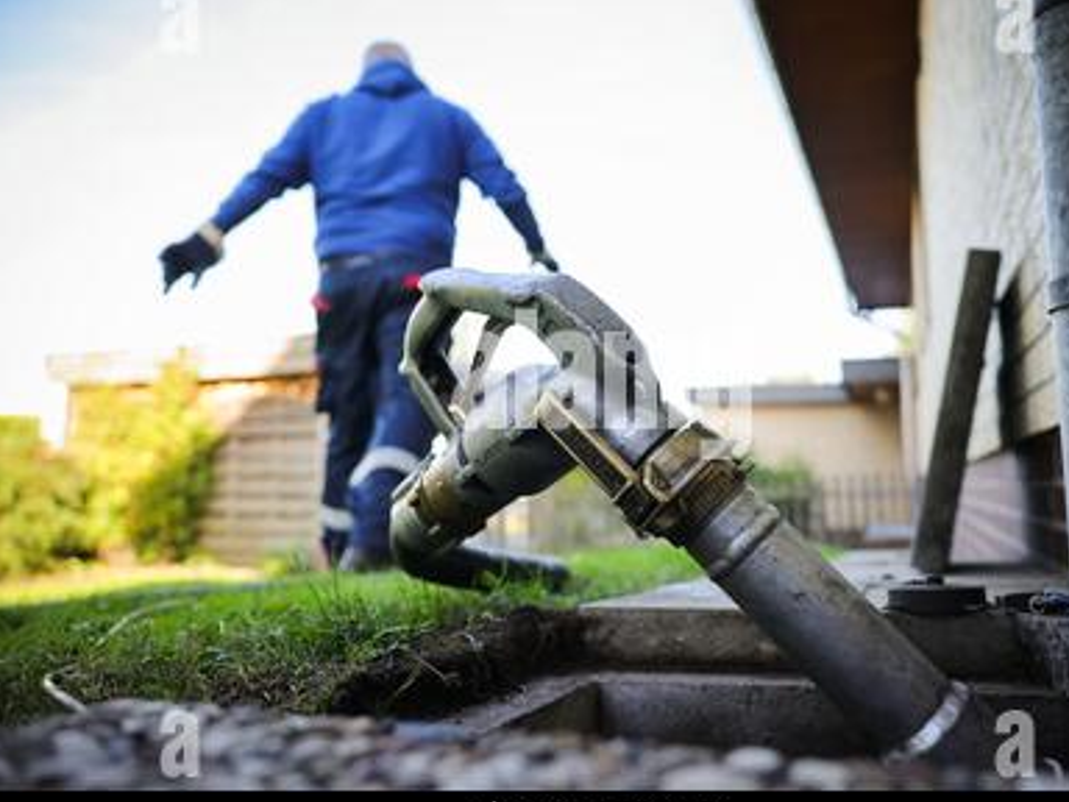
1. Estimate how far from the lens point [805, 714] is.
~1.84 m
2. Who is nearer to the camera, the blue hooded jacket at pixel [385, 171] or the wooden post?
the wooden post
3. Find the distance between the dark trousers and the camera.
~3.37 m
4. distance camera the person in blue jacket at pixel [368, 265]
~3.24 m
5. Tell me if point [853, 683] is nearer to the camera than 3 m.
yes
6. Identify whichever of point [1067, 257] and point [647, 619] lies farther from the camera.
point [647, 619]
